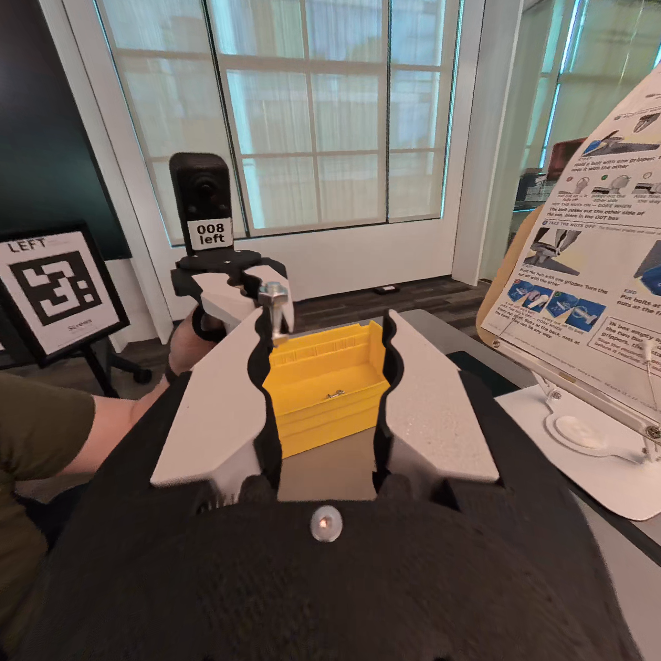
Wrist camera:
Between the point at column 220, row 118 and the point at column 570, row 548, how far is it, in centimetres?

~313 cm.

Between the point at column 29, row 3 and the point at column 623, row 171, how far is it, in centimetres?

~166 cm.

Between the point at column 468, row 103 and the point at column 580, row 85, how far is it, in centimetres?

~158 cm.

For this image, determine the depth of the point at column 468, row 103. In centimetres, please.

~286 cm.

At what distance from the camera does the point at column 570, row 548 appear, in centimetres?

~5 cm.

